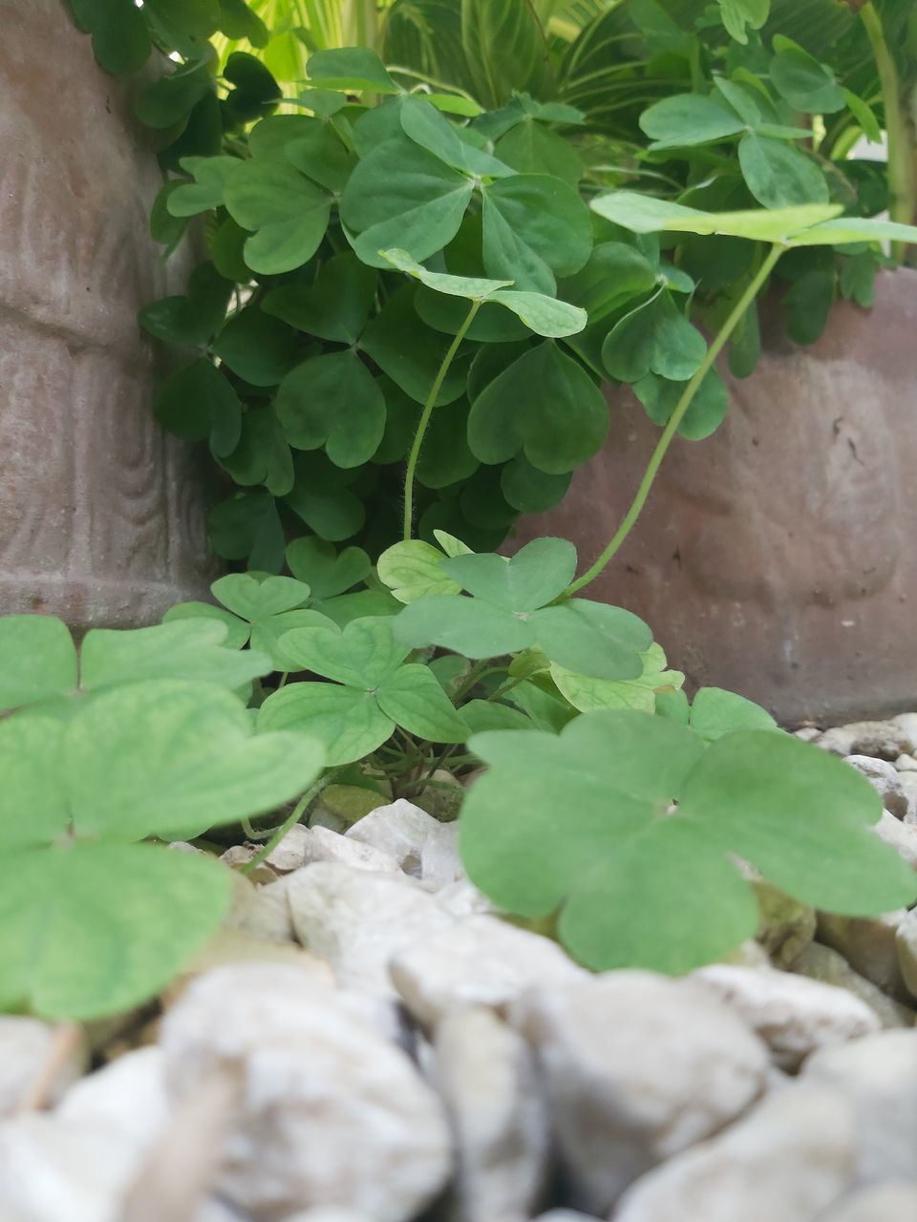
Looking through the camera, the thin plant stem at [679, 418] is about 8.4in away.
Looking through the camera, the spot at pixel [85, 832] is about 5.2in away.
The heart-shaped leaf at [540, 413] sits 9.6in from the camera.
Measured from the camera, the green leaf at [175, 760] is 5.3in away.
